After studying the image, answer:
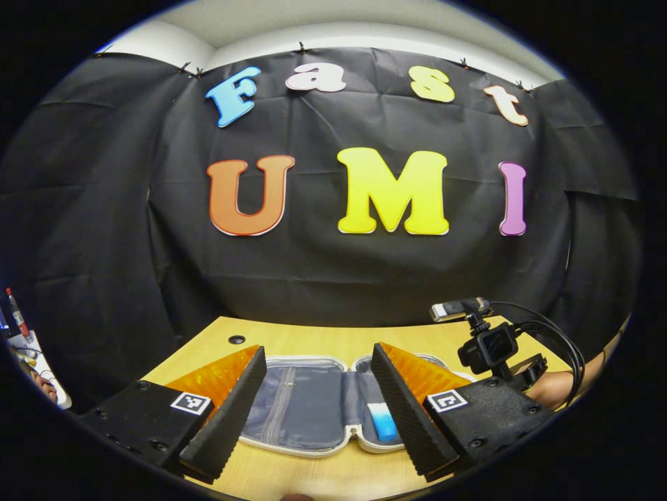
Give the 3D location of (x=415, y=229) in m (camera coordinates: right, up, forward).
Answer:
(0.239, 0.070, 0.605)

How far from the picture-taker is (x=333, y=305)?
0.657 metres

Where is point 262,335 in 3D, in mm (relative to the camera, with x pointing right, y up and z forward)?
(-204, -280, 571)

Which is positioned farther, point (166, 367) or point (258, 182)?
point (258, 182)

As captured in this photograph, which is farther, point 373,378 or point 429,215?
point 429,215

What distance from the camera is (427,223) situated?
60.0cm

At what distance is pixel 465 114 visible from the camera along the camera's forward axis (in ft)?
1.786

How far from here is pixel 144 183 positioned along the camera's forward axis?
0.515m

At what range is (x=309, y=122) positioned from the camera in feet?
1.969

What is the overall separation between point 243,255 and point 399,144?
2.057 ft

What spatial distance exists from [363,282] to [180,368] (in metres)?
0.563

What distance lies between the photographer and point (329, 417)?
25.8 cm

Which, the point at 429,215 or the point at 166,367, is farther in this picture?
the point at 429,215

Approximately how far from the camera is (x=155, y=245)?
0.583 m

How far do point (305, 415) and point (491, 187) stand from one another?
83.9 centimetres

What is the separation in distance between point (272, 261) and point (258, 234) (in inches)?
4.05

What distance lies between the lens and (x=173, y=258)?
63.2 cm

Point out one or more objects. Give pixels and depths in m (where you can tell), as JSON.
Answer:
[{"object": "tube", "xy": [383, 421]}, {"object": "suitcase", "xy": [303, 407], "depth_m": 0.279}]
